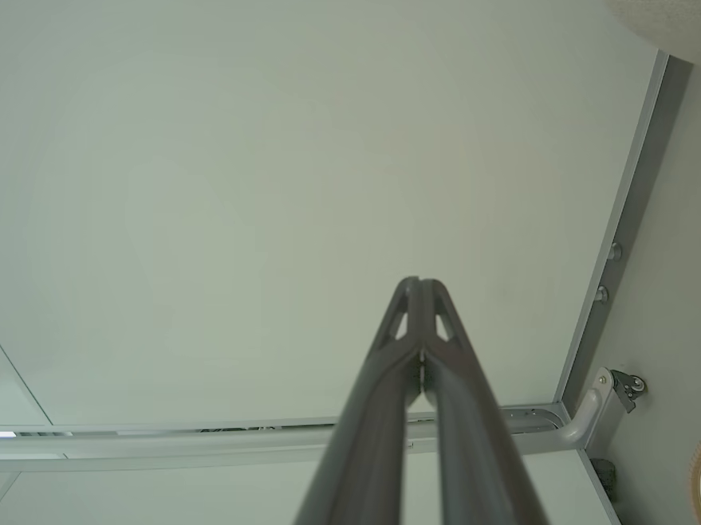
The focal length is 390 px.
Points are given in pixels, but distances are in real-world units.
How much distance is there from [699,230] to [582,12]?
36.9 centimetres

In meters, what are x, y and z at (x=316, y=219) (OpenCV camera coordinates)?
(-0.055, -0.072, 0.669)

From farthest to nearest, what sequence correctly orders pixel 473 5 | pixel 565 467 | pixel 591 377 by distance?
pixel 591 377, pixel 565 467, pixel 473 5

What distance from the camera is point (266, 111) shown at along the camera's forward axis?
587 mm

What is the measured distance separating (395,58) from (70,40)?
42.7 centimetres

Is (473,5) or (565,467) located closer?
(473,5)

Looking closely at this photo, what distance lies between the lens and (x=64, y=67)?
557 mm

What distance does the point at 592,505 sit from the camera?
2.157ft

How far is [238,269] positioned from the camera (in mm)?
715

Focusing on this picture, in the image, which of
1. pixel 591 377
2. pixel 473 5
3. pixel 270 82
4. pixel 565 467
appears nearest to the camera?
pixel 473 5

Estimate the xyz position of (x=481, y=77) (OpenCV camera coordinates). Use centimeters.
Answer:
(19.0, -27.1, 54.4)

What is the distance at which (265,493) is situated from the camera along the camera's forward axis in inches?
29.39

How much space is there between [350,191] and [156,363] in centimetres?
52.4

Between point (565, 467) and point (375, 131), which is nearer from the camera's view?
point (375, 131)

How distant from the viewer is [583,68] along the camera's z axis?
0.523m

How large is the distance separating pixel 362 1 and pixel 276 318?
54.2cm

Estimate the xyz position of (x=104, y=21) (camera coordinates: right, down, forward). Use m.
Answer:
(-0.315, -0.310, 0.530)

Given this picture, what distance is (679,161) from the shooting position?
21.92 inches

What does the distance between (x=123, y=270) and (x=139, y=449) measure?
0.402m

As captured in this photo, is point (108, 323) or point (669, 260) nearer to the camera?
point (669, 260)

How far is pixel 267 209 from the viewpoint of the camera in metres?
0.660

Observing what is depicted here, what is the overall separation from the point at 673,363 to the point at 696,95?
436mm

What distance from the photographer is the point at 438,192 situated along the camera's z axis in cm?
63.7
